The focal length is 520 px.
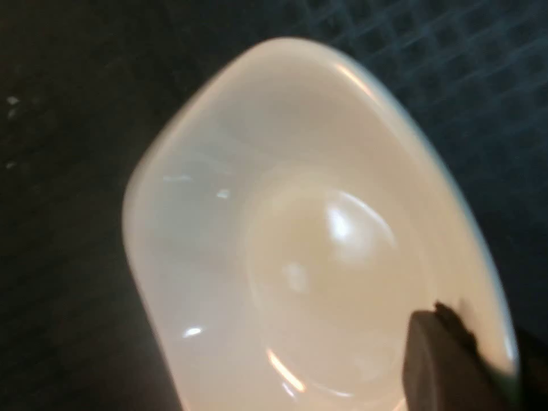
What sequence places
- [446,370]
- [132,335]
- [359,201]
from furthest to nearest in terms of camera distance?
1. [132,335]
2. [359,201]
3. [446,370]

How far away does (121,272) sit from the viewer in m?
0.204

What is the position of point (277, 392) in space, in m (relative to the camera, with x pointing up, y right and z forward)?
(-0.058, 0.001, 0.161)

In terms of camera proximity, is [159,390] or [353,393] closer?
[353,393]

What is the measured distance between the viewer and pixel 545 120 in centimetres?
17.0

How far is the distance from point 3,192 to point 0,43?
0.056 meters

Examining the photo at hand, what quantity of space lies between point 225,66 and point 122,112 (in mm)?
42

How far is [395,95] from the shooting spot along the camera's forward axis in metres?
0.174

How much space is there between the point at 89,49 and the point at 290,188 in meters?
0.089

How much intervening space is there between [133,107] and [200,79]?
0.090 feet

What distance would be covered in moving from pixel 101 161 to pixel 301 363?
10.4 centimetres

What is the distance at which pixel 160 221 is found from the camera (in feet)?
0.538

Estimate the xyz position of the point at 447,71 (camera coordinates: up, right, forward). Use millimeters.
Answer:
(43, 56, 169)

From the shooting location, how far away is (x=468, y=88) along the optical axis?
6.69 inches

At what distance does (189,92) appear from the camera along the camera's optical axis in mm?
182

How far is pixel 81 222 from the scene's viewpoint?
202mm

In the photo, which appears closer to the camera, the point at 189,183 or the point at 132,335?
the point at 189,183

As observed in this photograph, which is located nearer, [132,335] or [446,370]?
[446,370]

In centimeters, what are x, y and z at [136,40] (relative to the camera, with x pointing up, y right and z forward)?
(5.7, -4.7, 17.9)

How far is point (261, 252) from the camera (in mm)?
166

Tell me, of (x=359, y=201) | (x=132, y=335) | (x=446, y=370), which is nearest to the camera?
(x=446, y=370)

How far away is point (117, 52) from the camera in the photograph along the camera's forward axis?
0.596 ft

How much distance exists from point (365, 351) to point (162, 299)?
0.065 m
